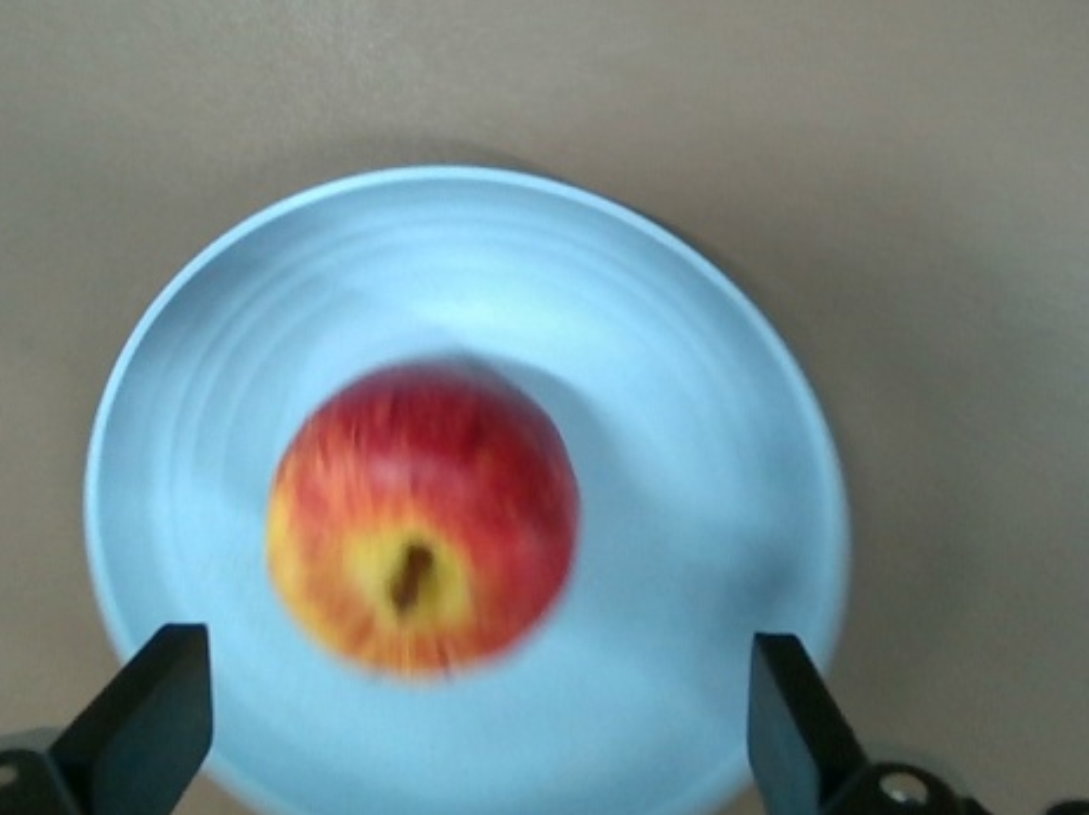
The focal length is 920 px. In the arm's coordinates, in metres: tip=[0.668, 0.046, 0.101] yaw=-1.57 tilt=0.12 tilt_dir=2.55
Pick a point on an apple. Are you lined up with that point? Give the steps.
Apple: pixel (424, 520)
Spot straight below the gripper: (504, 584)
Gap right in the image ≈ -0.017 m
Gap up in the image ≈ 0.015 m
Image right, in the arm's axes = (cos(yaw), sin(yaw)) = (cos(-1.57), sin(-1.57)) = (0.001, -1.000)
Image up, in the arm's axes = (-sin(yaw), cos(yaw)) = (1.000, 0.001)
Move = gap right * image right + gap up * image up = -0.017 * (0.001, -1.000) + 0.015 * (1.000, 0.001) = (0.015, 0.017) m
New position = tip + move = (0.668, 0.046) + (0.015, 0.017) = (0.683, 0.063) m
Length of the move = sqrt(0.015^2 + 0.017^2) = 0.023 m
Lined up (within 0.02 m)? 0.023 >= 0.02, so no
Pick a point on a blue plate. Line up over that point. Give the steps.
Blue plate: pixel (695, 376)
Spot straight below the gripper: (504, 584)
Gap right in the image ≈ 0.047 m
Gap up in the image ≈ 0.036 m
Image right, in the arm's axes = (cos(yaw), sin(yaw)) = (cos(-1.57), sin(-1.57)) = (0.001, -1.000)
Image up, in the arm's axes = (-sin(yaw), cos(yaw)) = (1.000, 0.001)
Move = gap right * image right + gap up * image up = 0.047 * (0.001, -1.000) + 0.036 * (1.000, 0.001) = (0.036, -0.047) m
New position = tip + move = (0.668, 0.046) + (0.036, -0.047) = (0.704, -0.001) m
Length of the move = sqrt(0.036^2 + (-0.047)^2) = 0.059 m
Lined up before the move (within 0.02 m)? 0.059 >= 0.02, so no
